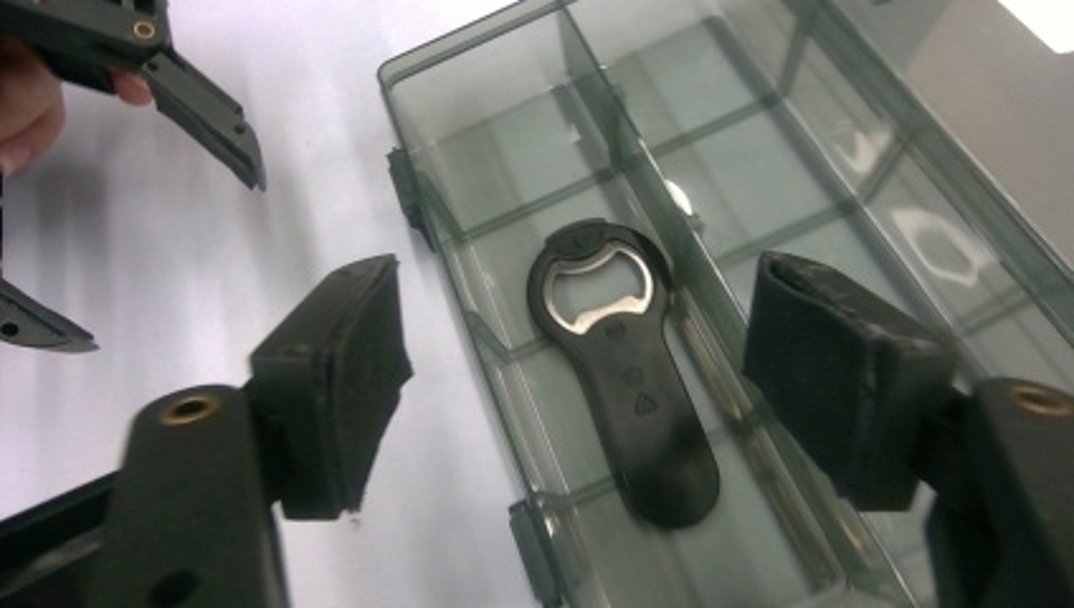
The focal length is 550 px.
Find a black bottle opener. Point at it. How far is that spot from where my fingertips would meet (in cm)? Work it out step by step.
Where the fingertips would meet: pixel (579, 335), depth ≈ 11.2 cm
Black bottle opener: pixel (634, 419), depth ≈ 16.0 cm
Forward = object depth - fingertip depth = 16.0 - 11.2 = 4.8 cm
Right of the fingertips ≈ 2.0 cm
Down from the fingertips ≈ 2.7 cm
Straight-line distance = √(forward² + right² + down²) = √(4.8² + 2.0² + 2.7²) = 5.9 cm
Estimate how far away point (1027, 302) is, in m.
0.154
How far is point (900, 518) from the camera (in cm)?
14.4
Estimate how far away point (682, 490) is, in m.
0.152
